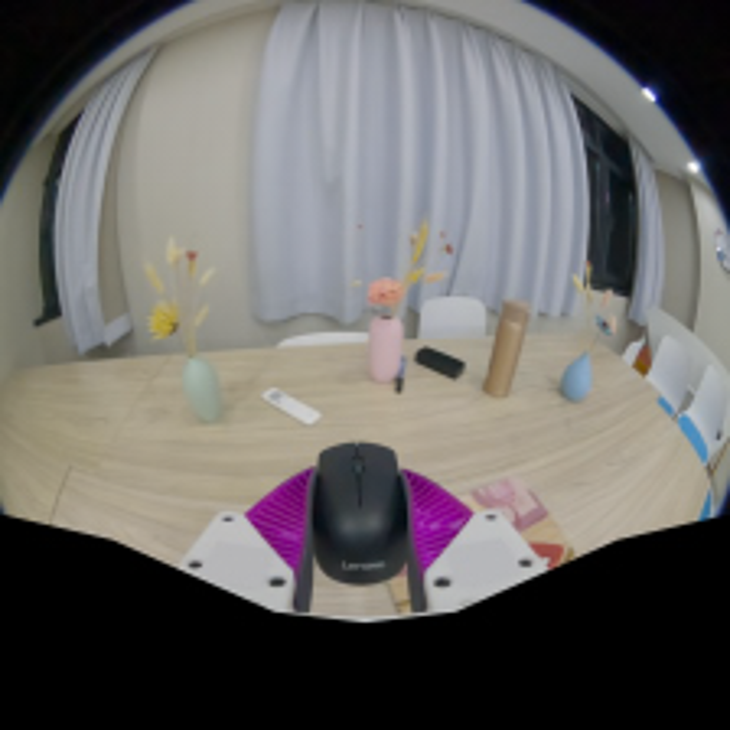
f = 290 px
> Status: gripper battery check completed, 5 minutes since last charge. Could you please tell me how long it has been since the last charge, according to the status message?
It has been 5 minutes since the last charge.
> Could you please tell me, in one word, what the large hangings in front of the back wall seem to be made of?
Fabric
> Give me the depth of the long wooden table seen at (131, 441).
It's roughly 40.8 cm from the lens.
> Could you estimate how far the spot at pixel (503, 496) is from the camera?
It's 36.0 cm away.
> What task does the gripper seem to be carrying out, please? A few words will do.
Holding a black computer mouse
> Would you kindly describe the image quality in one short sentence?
The image is slightly blurry, with fisheye distortion and black areas around the edges.
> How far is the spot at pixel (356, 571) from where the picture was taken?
10.4 cm, roughly.
